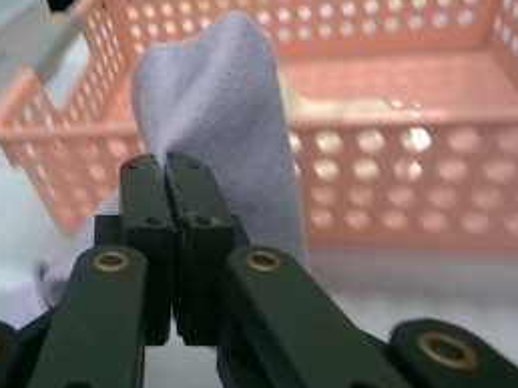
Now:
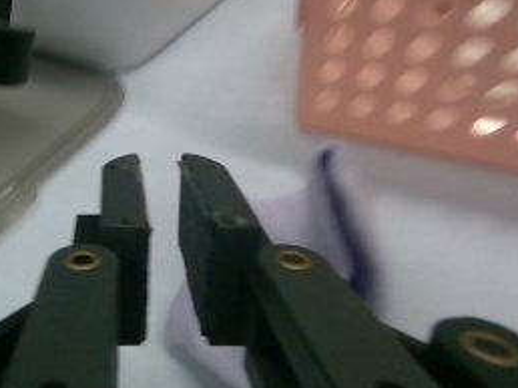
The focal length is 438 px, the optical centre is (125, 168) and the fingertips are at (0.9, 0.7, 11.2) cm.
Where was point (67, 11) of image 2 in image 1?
out of view
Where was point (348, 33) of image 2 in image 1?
[46, 169]
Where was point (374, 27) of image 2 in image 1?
[60, 163]
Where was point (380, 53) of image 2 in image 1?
[75, 178]
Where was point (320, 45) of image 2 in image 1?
[36, 177]
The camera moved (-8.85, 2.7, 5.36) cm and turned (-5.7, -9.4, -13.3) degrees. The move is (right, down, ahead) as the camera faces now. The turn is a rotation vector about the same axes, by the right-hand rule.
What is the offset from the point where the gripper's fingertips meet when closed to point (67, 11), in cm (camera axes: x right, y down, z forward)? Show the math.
Match in image 1: out of view, so can't triangulate
Depth ≈ 26.4 cm
Right of the camera = (x - centre x) * depth / focal length = (67 - 125) * 26.4 / 438 = -3.5 cm
Down from the camera = (y - centre y) * depth / focal length = (11 - 168) * 26.4 / 438 = -9.5 cm
Offset = (right, down, depth) - fingertips = (-3.5, -9.5, 26.4) - (0.9, 0.7, 11.2) = (-4.4, -10.2, 15.2) cm
Between the fingers? no
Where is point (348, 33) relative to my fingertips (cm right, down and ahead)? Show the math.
Match in image 1: (46, 169)
Lens distortion: small
Without the rotation = (46, 169) rotated by (5.7, 9.4, 13.3) degrees = (125, 116)
Shift in x = 125 - 348 = -223 px
Pixels from centre = 125 - 125 = 0 px
Depth = (focal length * move right - pixels from centre * move ahead) / shift = (438 * (-8.85) - 0 * 5.36) / (-223) = (-3876.3 - 0) / (-223) = -3876.3 / (-223) = 17.4 cm
Right of the camera = (x - centre x) * depth / focal length = (348 - 125) * 17.4 / 438 = 8.9 cm
Down from the camera = (y - centre y) * depth / focal length = (33 - 168) * 17.4 / 438 = -5.4 cm
Offset = (right, down, depth) - fingertips = (8.9, -5.4, 17.4) - (0.9, 0.7, 11.2) = (8.0, -6.1, 6.2) cm
Between the fingers? no
